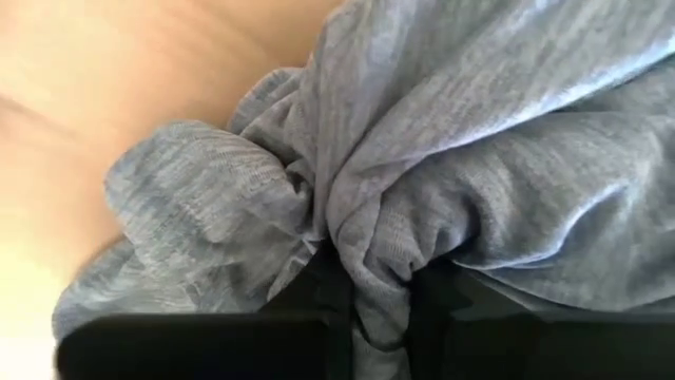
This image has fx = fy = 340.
[request] How much distance separates the camera from the surface at (613,229)? Report lengths in mm. Return JSON.
[reply] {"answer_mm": 99}
[request] What's the distance from my viewpoint to the surface at (518,92)? Report lengths in mm. Return JSON.
[reply] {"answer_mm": 81}
[request] Depth check: which is nearer the camera, the surface at (409,284) or the surface at (669,235)? Return JSON.
[reply] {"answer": "surface at (409,284)"}
[request] Say the depth of the surface at (637,172). Report lengths in mm. Return JSON.
[reply] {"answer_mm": 90}
